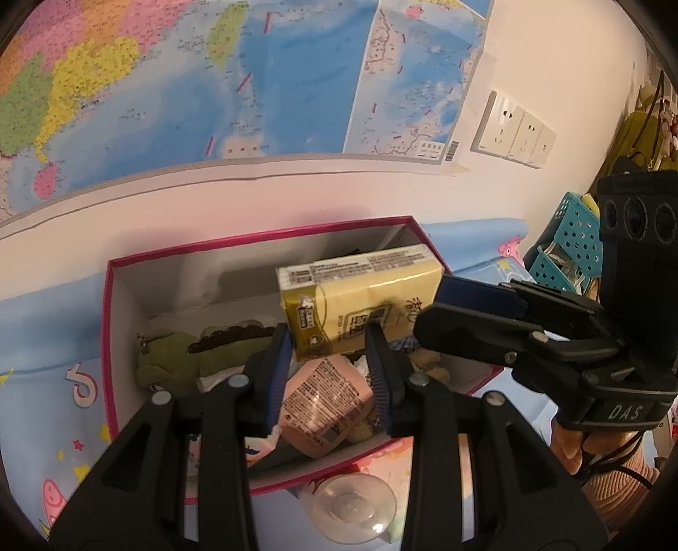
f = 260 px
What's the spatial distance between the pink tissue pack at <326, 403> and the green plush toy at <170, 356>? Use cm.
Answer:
12 centimeters
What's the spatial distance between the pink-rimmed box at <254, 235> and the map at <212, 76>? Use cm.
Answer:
13 centimeters
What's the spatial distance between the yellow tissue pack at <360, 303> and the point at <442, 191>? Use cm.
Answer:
27 centimeters
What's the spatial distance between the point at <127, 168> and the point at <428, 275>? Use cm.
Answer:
22 centimeters
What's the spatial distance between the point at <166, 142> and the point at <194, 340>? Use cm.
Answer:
15 centimeters
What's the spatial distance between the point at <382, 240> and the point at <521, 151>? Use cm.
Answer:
29 centimeters
